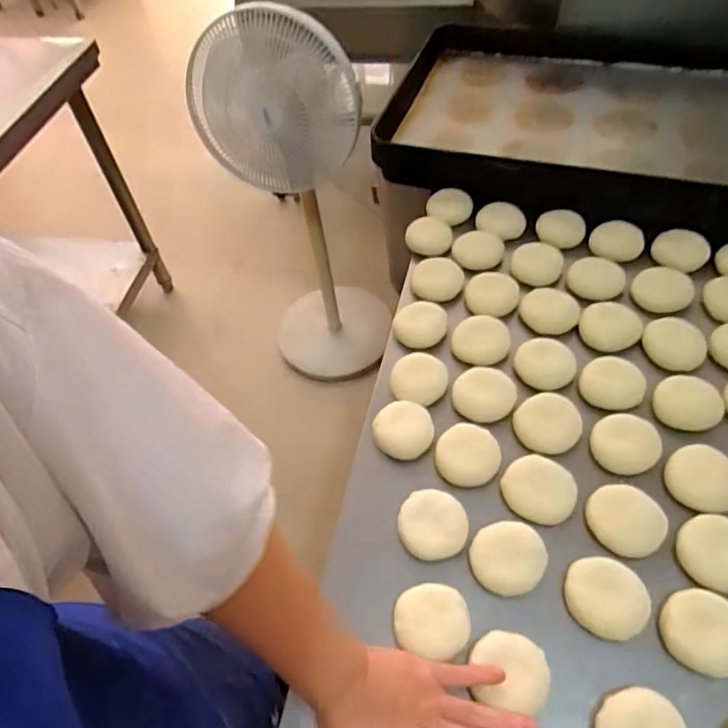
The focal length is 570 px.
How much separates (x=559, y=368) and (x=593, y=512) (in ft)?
0.56

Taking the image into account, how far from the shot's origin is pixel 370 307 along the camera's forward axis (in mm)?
1630

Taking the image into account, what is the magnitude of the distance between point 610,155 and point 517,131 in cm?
14.3

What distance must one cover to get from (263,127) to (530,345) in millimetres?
753

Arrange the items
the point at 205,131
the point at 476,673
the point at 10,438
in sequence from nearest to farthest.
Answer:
the point at 10,438, the point at 476,673, the point at 205,131

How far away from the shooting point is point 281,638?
0.41 m

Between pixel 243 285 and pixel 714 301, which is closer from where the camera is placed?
pixel 714 301

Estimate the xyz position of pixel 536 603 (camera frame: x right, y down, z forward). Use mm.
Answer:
(159, 221, 521)

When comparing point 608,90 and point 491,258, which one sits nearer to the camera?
point 491,258

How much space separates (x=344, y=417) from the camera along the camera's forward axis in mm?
1641

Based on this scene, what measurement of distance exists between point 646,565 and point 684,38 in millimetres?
976

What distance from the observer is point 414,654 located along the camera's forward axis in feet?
1.57

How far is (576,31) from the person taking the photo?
1018mm

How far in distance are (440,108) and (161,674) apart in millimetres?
932

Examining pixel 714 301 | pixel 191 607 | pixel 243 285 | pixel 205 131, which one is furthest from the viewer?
pixel 243 285

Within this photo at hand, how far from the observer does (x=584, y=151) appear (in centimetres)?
85.5

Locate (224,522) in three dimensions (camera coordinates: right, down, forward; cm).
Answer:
(-7.7, 8.7, 31.2)

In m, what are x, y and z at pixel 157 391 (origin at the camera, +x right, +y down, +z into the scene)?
(-0.104, 0.014, 0.285)

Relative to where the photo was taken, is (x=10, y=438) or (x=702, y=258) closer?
(x=10, y=438)

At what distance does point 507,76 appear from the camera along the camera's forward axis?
101.3 centimetres

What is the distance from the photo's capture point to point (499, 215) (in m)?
0.83

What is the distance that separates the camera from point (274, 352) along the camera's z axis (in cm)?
179.6

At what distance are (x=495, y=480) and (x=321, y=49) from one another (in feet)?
2.78
